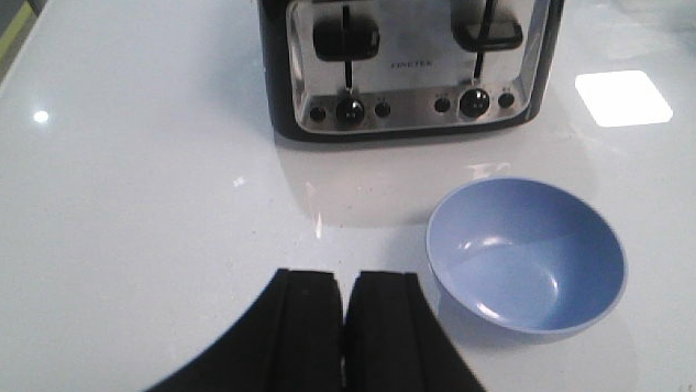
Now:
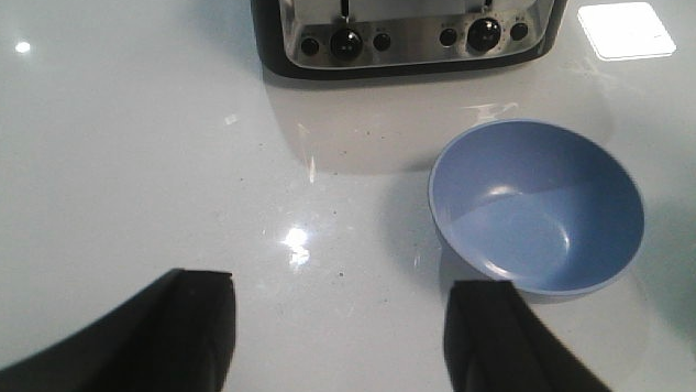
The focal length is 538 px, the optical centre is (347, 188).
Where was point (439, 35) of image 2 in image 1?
[433, 104]
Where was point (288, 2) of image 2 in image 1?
[299, 76]
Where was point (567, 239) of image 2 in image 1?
[556, 285]
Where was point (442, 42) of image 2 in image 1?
[437, 109]
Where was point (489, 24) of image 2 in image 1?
[479, 94]
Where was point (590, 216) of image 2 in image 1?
[577, 264]
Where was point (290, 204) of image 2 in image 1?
[299, 255]
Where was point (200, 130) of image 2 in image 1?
[217, 189]
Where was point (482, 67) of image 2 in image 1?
[473, 131]
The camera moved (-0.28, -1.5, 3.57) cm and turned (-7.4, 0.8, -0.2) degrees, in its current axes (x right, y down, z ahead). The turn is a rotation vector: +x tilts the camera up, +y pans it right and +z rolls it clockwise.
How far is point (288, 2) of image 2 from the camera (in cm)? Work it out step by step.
Match in image 1: (299, 76)
Lens distortion: small
With the camera's turn undone = (299, 76) rotated by (7.4, -0.8, 0.2) degrees = (290, 1)
Parallax in x = 290 - 288 = 2 px, too small to triangulate
Depth by eye ≈ 41.5 cm
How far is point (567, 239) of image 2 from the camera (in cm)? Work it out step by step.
Match in image 1: (556, 285)
Lens distortion: small
With the camera's turn undone = (556, 285) rotated by (7.4, -0.8, 0.2) degrees = (544, 215)
Parallax in y = 215 - 239 = -24 px
Pixels from centre = 215 - 188 = 27 px
Depth = (focal length * move down - pixels from centre * move ahead) / parallax = (538 * (-1.5) - 27 * 3.57) / (-24) = (-807 - 96.39) / (-24) = -903.39 / (-24) = 37.6 cm
